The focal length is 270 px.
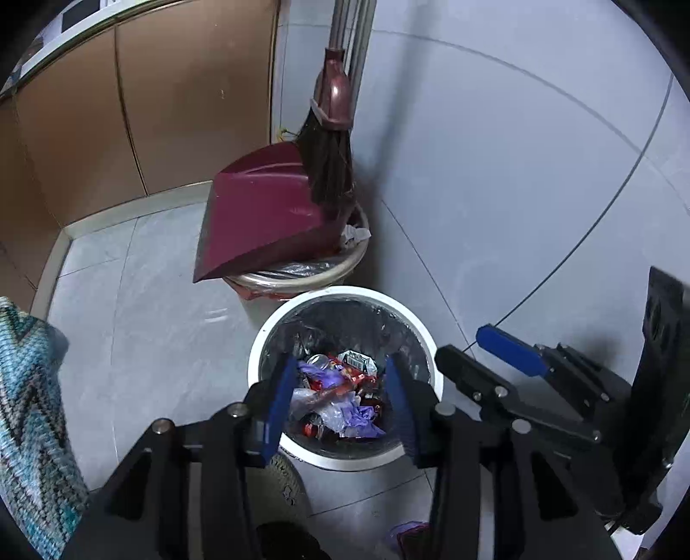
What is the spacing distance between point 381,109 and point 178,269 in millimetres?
658

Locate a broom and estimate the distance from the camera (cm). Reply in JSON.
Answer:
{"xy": [330, 142], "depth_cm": 24.6}

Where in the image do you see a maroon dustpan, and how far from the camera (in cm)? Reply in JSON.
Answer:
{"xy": [267, 215], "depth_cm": 37.8}

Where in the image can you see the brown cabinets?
[132, 114]

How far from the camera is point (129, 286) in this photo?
0.60m

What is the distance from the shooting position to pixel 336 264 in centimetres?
37.9

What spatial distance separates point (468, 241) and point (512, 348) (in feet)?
0.56

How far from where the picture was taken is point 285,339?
0.37 meters

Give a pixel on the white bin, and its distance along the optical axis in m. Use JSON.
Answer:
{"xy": [345, 379], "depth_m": 0.406}

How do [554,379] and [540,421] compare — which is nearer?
[540,421]

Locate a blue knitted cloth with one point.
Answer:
(30, 401)

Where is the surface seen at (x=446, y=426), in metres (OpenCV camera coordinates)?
(0.032, 0.042, 0.069)

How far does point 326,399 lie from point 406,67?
0.52 meters

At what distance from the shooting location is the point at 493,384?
0.11 m

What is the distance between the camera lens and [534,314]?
207mm

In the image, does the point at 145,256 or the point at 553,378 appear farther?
the point at 145,256

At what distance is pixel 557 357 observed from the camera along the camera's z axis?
0.12 meters

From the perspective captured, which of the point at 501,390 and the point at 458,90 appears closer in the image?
the point at 501,390

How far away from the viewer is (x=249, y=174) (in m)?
0.45

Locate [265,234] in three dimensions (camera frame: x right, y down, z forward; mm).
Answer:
(-106, -77, 348)

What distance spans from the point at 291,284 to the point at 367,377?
202mm

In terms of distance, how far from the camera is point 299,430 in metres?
0.33
